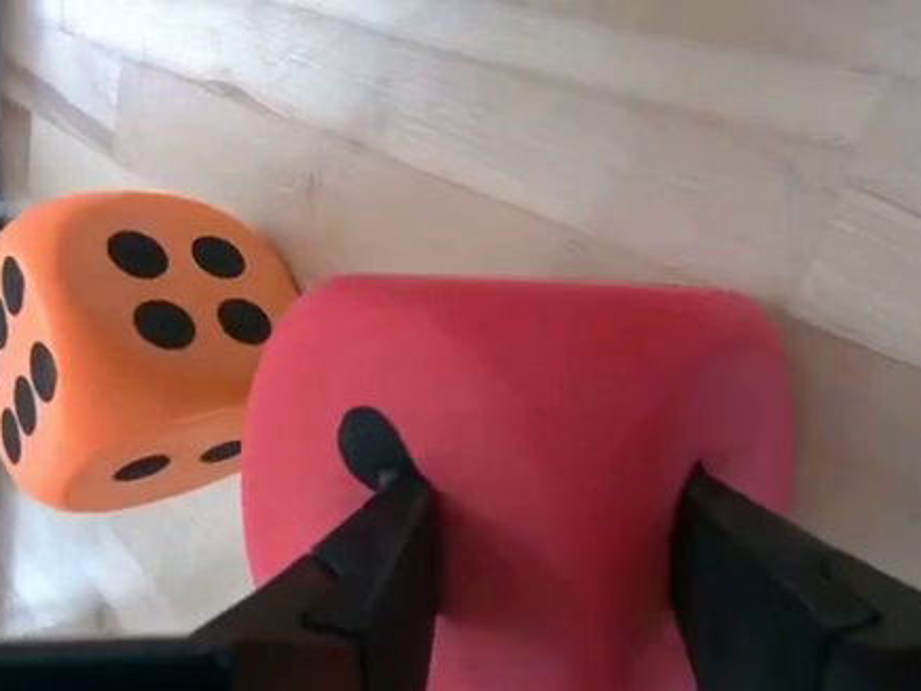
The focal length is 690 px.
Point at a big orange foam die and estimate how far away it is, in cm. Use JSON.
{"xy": [136, 289], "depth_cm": 18.5}
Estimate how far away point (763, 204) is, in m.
0.127
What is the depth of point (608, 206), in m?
0.147
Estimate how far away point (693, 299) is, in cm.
10.7
